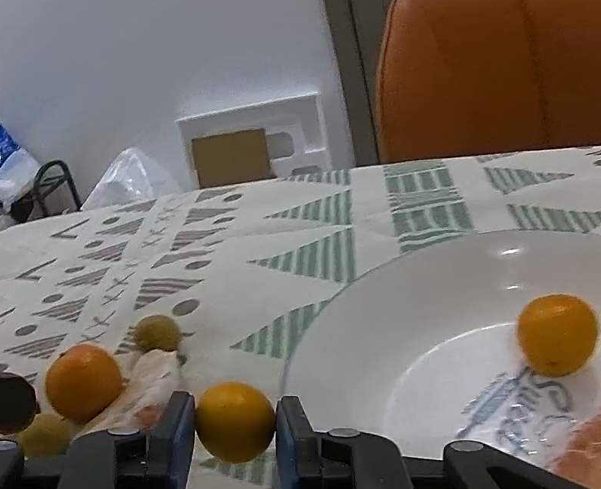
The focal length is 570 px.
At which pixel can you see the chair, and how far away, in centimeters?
[540,65], 71.0 centimeters

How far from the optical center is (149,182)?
5.568ft

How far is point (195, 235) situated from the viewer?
18.43 inches

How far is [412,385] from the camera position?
0.26m

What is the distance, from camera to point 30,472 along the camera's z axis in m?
0.08

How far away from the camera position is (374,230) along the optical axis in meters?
0.40

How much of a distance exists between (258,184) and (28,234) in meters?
0.26

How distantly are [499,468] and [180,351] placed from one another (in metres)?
0.27

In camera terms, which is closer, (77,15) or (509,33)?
(509,33)

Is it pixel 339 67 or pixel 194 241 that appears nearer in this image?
pixel 194 241

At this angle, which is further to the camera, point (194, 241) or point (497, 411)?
point (194, 241)

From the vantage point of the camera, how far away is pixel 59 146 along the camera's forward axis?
189.2cm

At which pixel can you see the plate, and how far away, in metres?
[376, 347], 0.268 metres

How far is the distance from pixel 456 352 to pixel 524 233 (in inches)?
3.02

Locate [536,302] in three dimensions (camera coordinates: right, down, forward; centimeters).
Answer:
(10.9, 2.5, 24.5)

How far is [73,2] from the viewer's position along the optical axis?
1638mm

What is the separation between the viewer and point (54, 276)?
45.5 cm

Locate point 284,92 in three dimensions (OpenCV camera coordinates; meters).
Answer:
(-0.043, -0.468, 1.716)

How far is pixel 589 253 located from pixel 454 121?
0.45 m
